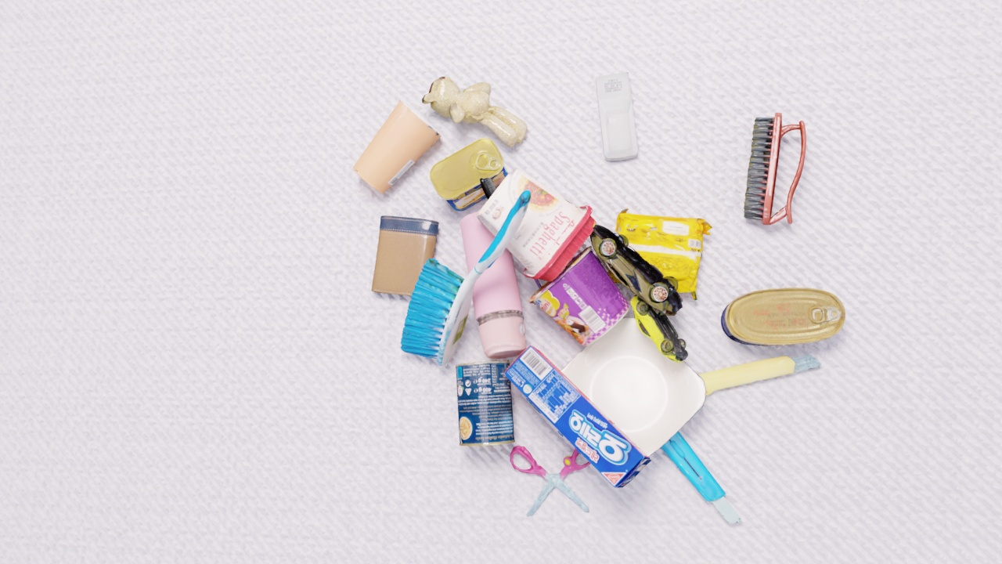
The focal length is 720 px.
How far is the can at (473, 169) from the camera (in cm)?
101.5
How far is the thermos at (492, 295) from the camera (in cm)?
99.4
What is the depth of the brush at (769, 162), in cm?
96.3
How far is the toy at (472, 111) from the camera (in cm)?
104.4
